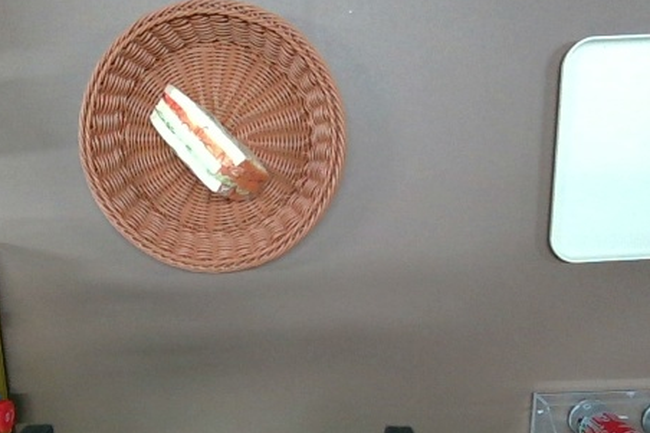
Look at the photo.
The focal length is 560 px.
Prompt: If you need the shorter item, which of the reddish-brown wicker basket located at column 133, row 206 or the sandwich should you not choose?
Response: the reddish-brown wicker basket

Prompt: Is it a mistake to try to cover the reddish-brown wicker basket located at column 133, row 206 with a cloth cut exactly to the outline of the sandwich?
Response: yes

